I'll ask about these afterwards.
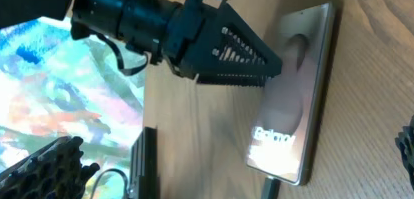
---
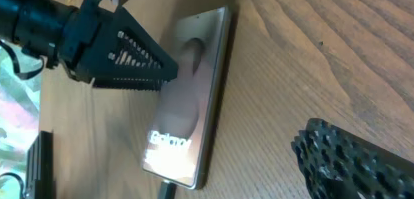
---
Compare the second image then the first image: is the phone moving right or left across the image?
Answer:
Right
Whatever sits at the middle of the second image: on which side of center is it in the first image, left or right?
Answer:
Right
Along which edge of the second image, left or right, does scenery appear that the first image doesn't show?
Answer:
Right
